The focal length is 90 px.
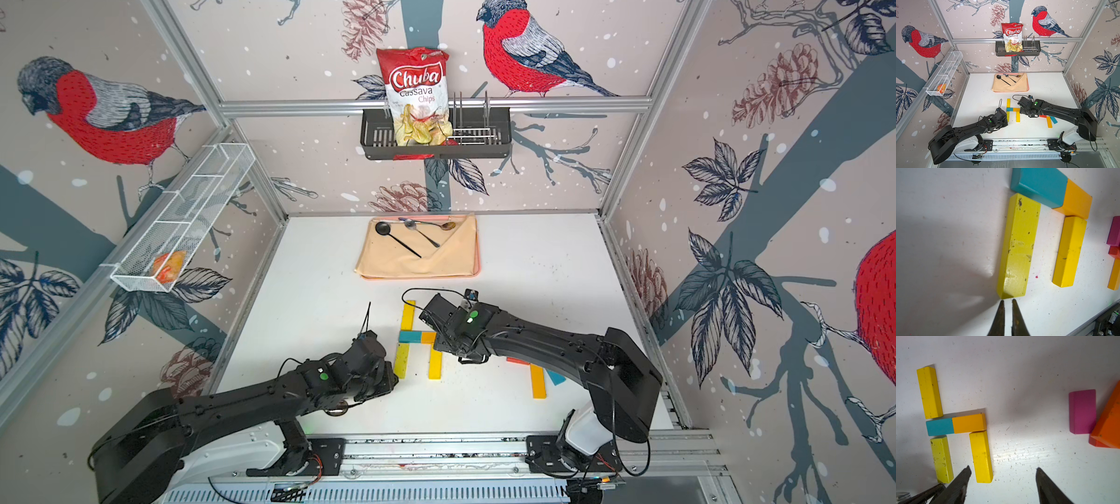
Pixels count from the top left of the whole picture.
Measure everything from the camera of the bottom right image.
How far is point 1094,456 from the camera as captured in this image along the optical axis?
0.165 metres

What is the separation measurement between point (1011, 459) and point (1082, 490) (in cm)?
12.7

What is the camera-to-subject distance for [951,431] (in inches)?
6.66

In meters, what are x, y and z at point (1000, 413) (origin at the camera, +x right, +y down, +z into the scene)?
(-0.015, -0.011, 0.171)

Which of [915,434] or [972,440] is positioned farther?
[915,434]

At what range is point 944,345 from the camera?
16.7 centimetres

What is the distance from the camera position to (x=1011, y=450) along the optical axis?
17.7 centimetres

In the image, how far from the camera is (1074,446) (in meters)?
0.166

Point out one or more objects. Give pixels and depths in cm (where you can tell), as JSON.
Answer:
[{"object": "magenta block", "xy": [1082, 411], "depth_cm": 14.7}, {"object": "red block", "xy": [1097, 444], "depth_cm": 15.0}, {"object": "teal block", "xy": [940, 427], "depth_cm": 17.0}, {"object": "yellow block", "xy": [982, 456], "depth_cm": 16.8}, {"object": "orange block", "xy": [1116, 414]}, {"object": "amber block", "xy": [969, 423], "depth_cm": 16.3}]

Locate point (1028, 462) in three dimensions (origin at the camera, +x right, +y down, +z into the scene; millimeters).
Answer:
(37, 73, 177)

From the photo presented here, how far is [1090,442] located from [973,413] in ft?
0.664

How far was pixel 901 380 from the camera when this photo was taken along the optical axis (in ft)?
0.600

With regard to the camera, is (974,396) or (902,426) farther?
(902,426)

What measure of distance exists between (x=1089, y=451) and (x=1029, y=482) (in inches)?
4.43

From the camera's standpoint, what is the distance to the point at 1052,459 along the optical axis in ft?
0.564

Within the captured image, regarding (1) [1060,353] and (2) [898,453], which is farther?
(2) [898,453]

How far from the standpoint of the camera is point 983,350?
16.2cm
